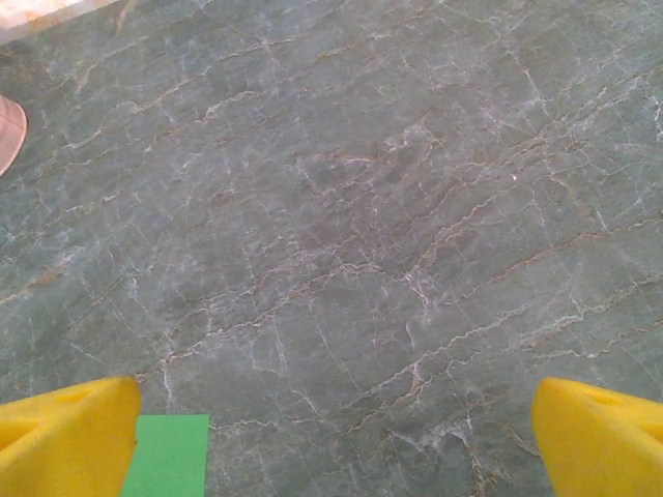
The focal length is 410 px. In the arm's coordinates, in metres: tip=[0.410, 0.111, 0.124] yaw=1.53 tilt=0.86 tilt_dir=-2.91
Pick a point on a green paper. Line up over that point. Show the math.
Green paper: pixel (169, 463)
Spot straight below the gripper: (405, 397)
Offset right in the image ~ -0.123 m
Offset up in the image ~ -0.032 m
Image right, in the arm's axes = (cos(yaw), sin(yaw)) = (cos(1.53), sin(1.53)) = (0.041, 0.999)
Image up, in the arm's axes = (-sin(yaw), cos(yaw)) = (-0.999, 0.041)
Move = offset right * image right + offset up * image up = -0.123 * (0.041, 0.999) + (-0.032) * (-0.999, 0.041) = (0.027, -0.124) m
Goal = tip + move = (0.410, 0.111) + (0.027, -0.124) = (0.437, -0.013) m
Distance to move = sqrt(0.027**2 + (-0.124)**2) = 0.127 m
Lined up already (within 0.02 m)? 0.127 >= 0.02, so no
